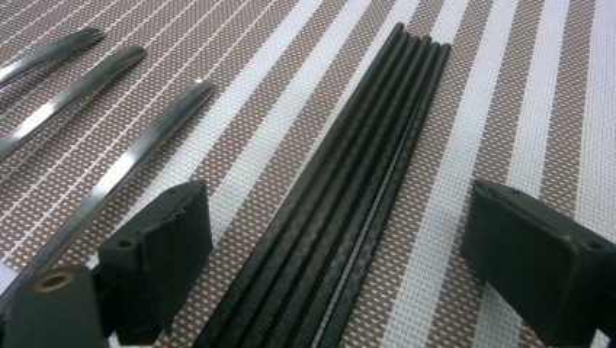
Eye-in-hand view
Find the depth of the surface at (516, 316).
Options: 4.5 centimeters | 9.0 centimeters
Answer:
9.0 centimeters
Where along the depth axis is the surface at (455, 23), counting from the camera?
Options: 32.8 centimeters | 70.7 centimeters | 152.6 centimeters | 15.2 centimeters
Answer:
15.2 centimeters
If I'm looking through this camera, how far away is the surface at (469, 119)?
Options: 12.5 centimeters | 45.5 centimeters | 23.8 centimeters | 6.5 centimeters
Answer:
12.5 centimeters
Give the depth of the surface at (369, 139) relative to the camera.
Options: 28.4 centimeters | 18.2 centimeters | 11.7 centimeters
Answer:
11.7 centimeters
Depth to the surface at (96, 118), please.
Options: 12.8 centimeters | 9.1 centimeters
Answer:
12.8 centimeters
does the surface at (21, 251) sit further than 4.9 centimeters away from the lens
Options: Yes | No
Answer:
Yes
